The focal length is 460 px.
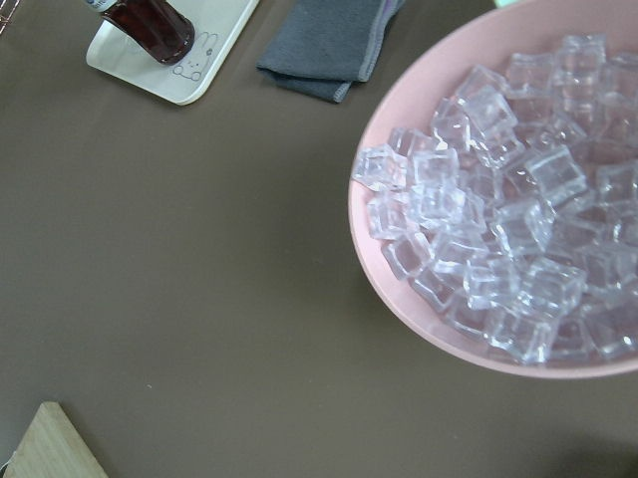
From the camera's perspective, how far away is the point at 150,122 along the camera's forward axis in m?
0.577

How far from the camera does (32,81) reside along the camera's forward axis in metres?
0.807

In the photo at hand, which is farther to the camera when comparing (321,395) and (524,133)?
(321,395)

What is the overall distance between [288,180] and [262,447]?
0.750ft

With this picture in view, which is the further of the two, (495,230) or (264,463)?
(264,463)

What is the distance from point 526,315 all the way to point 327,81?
292 millimetres

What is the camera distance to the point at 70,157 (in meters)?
0.652

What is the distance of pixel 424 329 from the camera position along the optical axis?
0.223 m

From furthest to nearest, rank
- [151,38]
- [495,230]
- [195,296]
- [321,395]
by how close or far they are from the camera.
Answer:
[151,38], [195,296], [321,395], [495,230]

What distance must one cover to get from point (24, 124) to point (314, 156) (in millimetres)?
609

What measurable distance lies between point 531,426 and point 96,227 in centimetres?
51.2

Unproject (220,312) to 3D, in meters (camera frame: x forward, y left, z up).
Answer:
(0.423, 0.091, -0.069)

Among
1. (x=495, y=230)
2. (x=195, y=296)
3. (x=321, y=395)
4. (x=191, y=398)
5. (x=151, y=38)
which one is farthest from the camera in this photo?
(x=151, y=38)

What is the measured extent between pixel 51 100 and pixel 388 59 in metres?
0.599

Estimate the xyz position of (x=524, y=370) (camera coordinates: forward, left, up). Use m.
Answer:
(0.208, -0.092, -0.060)

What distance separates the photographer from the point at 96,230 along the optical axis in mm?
565

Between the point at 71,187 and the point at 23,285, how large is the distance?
0.473 ft

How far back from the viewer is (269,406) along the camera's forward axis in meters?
0.368

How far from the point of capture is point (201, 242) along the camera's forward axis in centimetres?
46.4

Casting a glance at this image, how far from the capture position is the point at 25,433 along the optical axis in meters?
0.470

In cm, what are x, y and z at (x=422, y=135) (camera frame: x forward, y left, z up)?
(27.4, -6.1, 6.1)

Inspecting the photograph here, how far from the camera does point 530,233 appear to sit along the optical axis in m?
0.252
